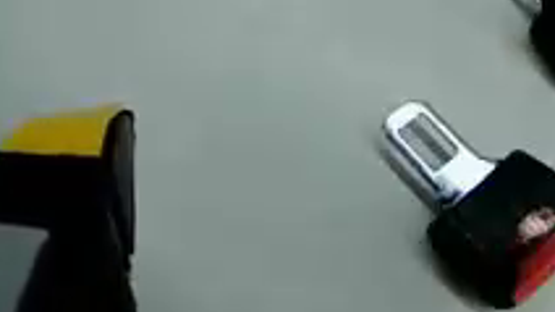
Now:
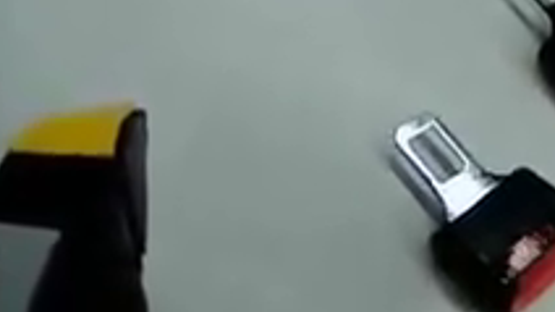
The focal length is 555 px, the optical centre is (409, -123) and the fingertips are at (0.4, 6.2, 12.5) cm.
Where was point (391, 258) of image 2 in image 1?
[387, 249]
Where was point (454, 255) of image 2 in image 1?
[451, 244]
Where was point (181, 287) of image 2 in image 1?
[177, 291]
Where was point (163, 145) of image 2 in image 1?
[154, 148]
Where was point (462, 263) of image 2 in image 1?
[460, 252]
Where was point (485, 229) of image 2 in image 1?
[482, 216]
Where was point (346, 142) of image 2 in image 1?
[337, 135]
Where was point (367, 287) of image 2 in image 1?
[364, 279]
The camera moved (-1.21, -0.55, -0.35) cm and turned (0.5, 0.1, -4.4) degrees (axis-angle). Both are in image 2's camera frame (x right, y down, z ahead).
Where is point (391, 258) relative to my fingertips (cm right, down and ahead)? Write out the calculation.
Same point in image 1: (387, 249)
Lens distortion: too large to triangulate
Estimated depth: about 17.7 cm
Right of the camera: about -0.7 cm
Down from the camera: about 14.6 cm
From the fingertips = (right, down, depth) - fingertips = (-0.7, 14.6, 17.7) - (0.4, 6.2, 12.5) = (-1.1, 8.4, 5.2) cm
Would the fingertips close on that exact spot? no
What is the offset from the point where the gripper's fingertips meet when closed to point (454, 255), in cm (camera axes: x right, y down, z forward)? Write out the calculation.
Same point in image 1: (451, 244)
Lens distortion: too large to triangulate
Estimated depth: about 16.7 cm
Right of the camera: about 1.6 cm
Down from the camera: about 13.7 cm
From the fingertips = (right, down, depth) - fingertips = (1.6, 13.7, 16.7) - (0.4, 6.2, 12.5) = (1.2, 7.5, 4.2) cm
Would the fingertips close on that exact spot? no
